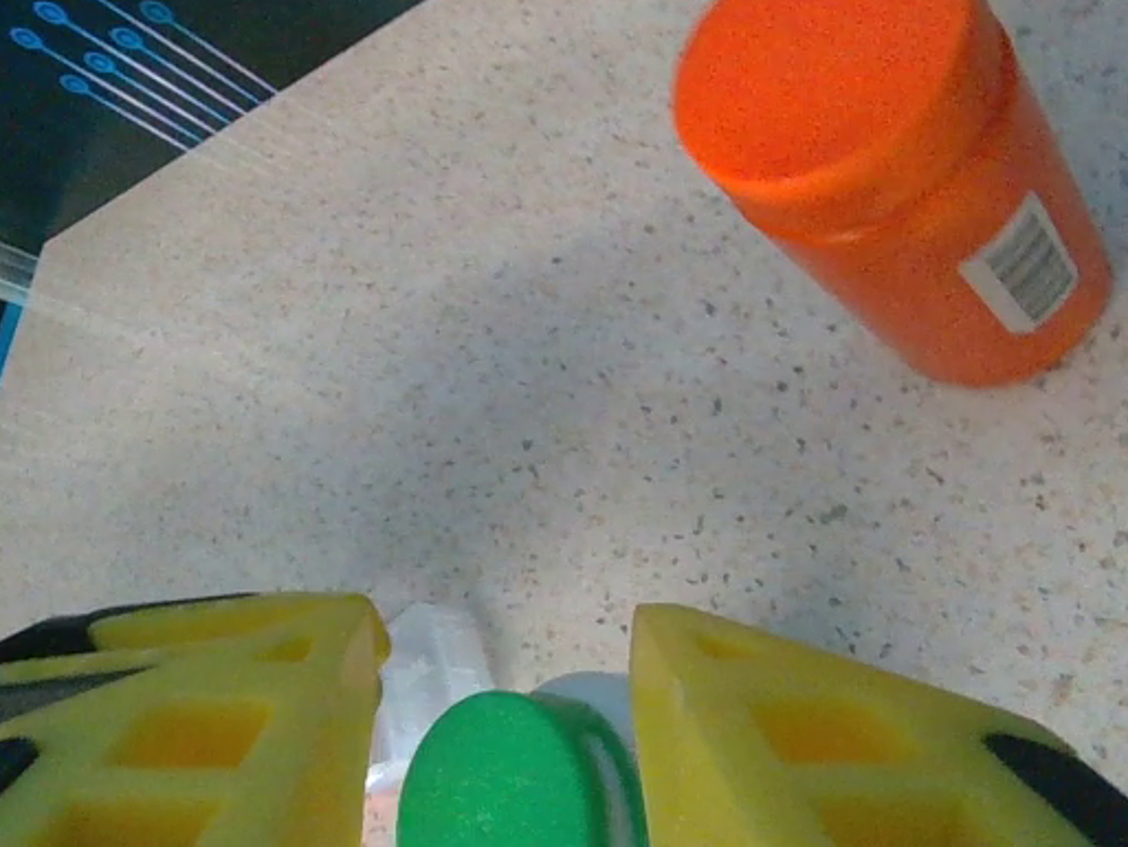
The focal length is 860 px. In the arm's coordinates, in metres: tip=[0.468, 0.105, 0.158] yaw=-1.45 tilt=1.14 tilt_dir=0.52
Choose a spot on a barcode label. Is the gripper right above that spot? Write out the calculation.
Barcode label: at (1021, 273)
Spot straight below the gripper: (935, 736)
Gap right in the picture ≈ 0.051 m
Gap up in the picture ≈ 0.072 m
Picture right, in the arm's axes = (cos(yaw), sin(yaw)) = (cos(-1.45), sin(-1.45)) = (0.121, -0.993)
Picture up, in the arm's axes = (-sin(yaw), cos(yaw)) = (0.993, 0.121)
Move = gap right · picture right + gap up · picture up = 0.051 · (0.121, -0.993) + 0.072 · (0.993, 0.121) = (0.078, -0.042) m
Goal = tip + move = (0.468, 0.105) + (0.078, -0.042) = (0.546, 0.063) m
Length of the move = √(0.078² + (-0.042)²) = 0.089 m
Lined up (within 0.02 m)? 0.089 ≥ 0.02, so no
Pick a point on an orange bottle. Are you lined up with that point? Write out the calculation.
Orange bottle: at (860, 108)
Spot straight below the gripper: (935, 736)
Gap right in the picture ≈ 0.044 m (as if seen from straight overhead; perspective puts the point's pixel left of the landing spot)
Gap up in the picture ≈ 0.076 m
Picture right, in the arm's axes = (cos(yaw), sin(yaw)) = (cos(-1.45), sin(-1.45)) = (0.121, -0.993)
Picture up, in the arm's axes = (-sin(yaw), cos(yaw)) = (0.993, 0.121)
Move = gap right · picture right + gap up · picture up = 0.044 · (0.121, -0.993) + 0.076 · (0.993, 0.121) = (0.081, -0.034) m
Goal = tip + move = (0.468, 0.105) + (0.081, -0.034) = (0.549, 0.071) m
Length of the move = √(0.081² + (-0.034)²) = 0.088 m
Lined up (within 0.02 m)? 0.088 ≥ 0.02, so no
